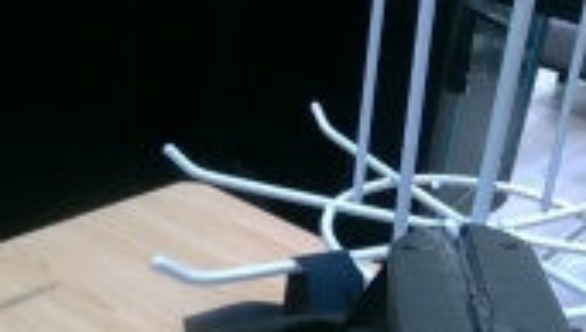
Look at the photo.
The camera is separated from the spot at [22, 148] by 136cm.
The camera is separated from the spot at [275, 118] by 160cm.
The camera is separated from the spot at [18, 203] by 139cm.
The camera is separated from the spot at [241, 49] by 157cm.
